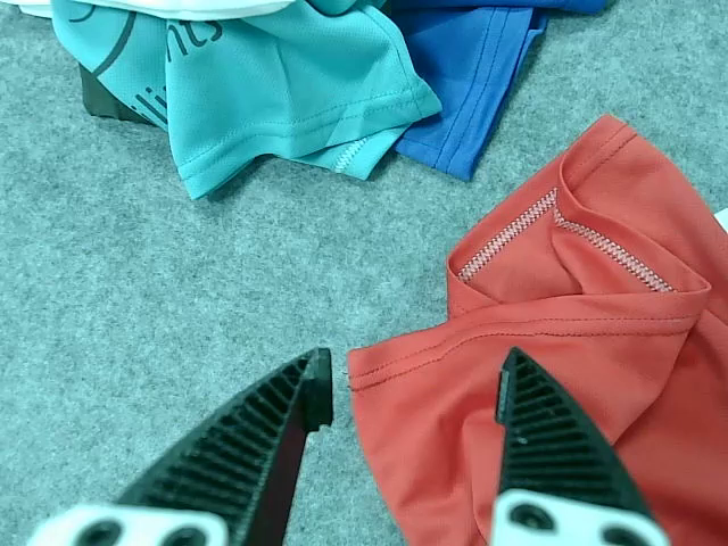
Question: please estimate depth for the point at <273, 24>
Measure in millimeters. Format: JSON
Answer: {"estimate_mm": 215}

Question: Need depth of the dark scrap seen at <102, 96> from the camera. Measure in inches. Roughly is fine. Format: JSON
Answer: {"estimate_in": 10}

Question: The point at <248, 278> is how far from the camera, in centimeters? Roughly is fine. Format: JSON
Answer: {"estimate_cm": 26}

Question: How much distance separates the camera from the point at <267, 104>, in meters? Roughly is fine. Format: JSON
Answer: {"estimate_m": 0.24}

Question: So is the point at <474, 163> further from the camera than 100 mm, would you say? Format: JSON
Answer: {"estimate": true}

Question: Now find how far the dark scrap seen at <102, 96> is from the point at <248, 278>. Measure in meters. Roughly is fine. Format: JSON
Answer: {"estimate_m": 0.12}

